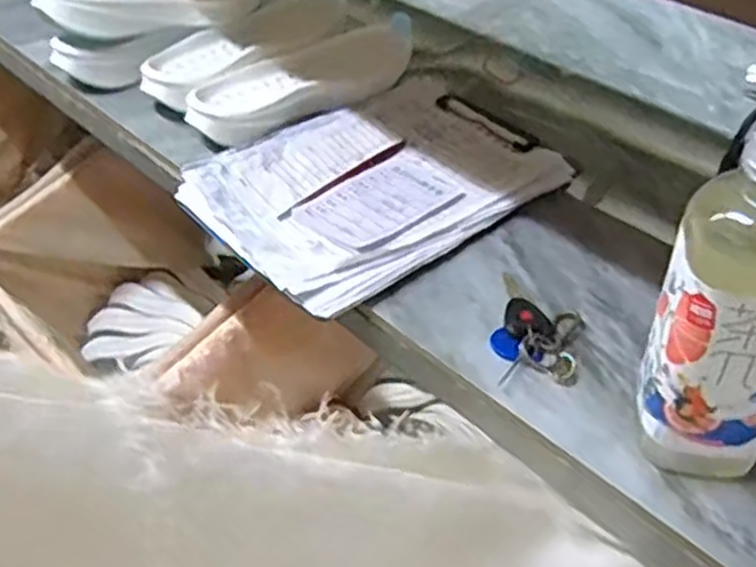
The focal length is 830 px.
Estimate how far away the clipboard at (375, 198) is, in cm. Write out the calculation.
Edge pixels: (176, 198), (573, 169)
Actual size ≈ 35.7 cm
Size in the image = √((573 - 176)² + (198 - 169)²) = 398 px
Distance from the camera = focal length × actual size / size in the image = 830 × 35.7 / 398 = 74.4 cm
